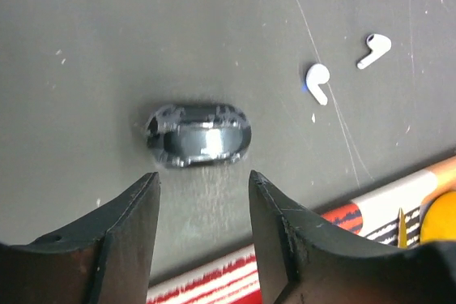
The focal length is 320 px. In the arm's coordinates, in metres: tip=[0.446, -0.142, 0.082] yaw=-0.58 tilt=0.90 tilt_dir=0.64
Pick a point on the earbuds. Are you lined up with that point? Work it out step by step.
Earbuds: pixel (317, 83)
Spot straight below the gripper: (177, 169)
Error right in the image ≈ 0.116 m
Error up in the image ≈ 0.057 m
Image right, in the arm's axes = (cos(yaw), sin(yaw)) = (cos(-0.58), sin(-0.58)) = (0.836, -0.548)
Image up, in the arm's axes = (-sin(yaw), cos(yaw)) = (0.548, 0.836)
Move = error right × image right + error up × image up = 0.116 × (0.836, -0.548) + 0.057 × (0.548, 0.836) = (0.128, -0.016) m
New position = tip + move = (0.446, -0.142) + (0.128, -0.016) = (0.574, -0.158) m
Length of the move = √(0.128² + (-0.016)²) = 0.129 m
Lined up (within 0.02 m)? 0.129 ≥ 0.02, so no
